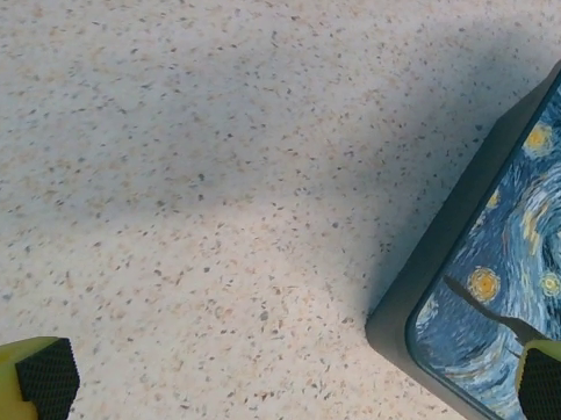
Would moving the gripper 10 centimeters in its pointing direction leave it still before the tin located at (542, 254)?
Answer: no
In which direction and by how much should the end effector translate sideways to align with the tin located at (542, 254)?
Answer: Should be 9.9 centimeters right.
